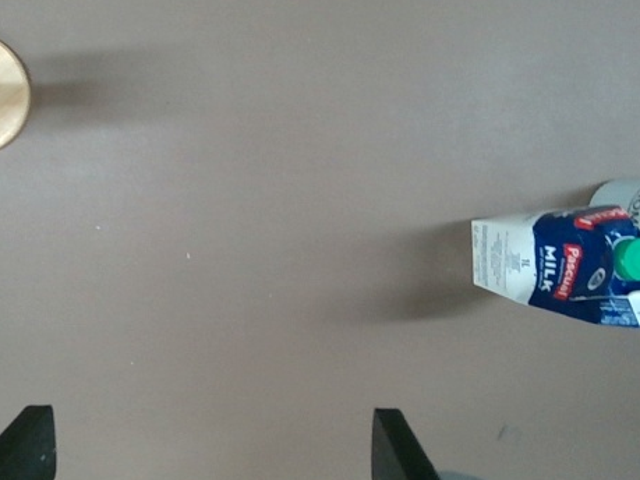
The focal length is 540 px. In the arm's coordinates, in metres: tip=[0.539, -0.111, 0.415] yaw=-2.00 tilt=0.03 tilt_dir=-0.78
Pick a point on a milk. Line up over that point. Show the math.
Milk: at (577, 270)
Spot straight below the gripper: (233, 272)
Offset right in the picture ≈ 0.274 m
Offset up in the picture ≈ 0.017 m
Picture right, in the arm's axes = (cos(yaw), sin(yaw)) = (cos(-2.00), sin(-2.00)) = (-0.416, -0.909)
Picture up, in the arm's axes = (-sin(yaw), cos(yaw)) = (0.909, -0.416)
Move = offset right · picture right + offset up · picture up = 0.274 · (-0.416, -0.909) + 0.017 · (0.909, -0.416) = (-0.099, -0.256) m
New position = tip + move = (0.539, -0.111) + (-0.099, -0.256) = (0.440, -0.367) m
Length of the move = √((-0.099)² + (-0.256)²) = 0.274 m
Lined up to begin with (within 0.02 m)? 0.274 ≥ 0.02, so no
